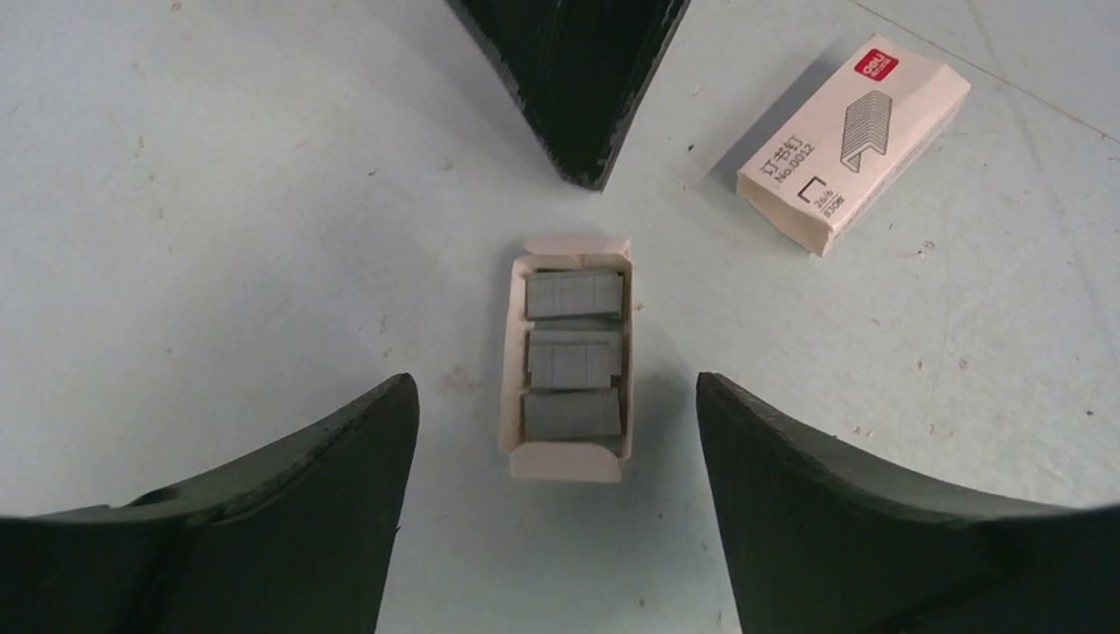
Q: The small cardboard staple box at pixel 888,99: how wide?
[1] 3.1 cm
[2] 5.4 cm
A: 1
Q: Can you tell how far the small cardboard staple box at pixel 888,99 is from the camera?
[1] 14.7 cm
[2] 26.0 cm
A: 1
